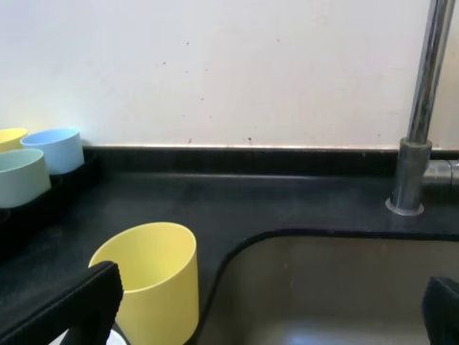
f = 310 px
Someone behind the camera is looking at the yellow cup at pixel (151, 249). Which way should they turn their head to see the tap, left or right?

right

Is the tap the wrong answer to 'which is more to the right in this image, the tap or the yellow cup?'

no

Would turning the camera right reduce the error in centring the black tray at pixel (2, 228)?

no

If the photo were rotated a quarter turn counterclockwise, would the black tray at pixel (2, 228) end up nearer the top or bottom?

bottom

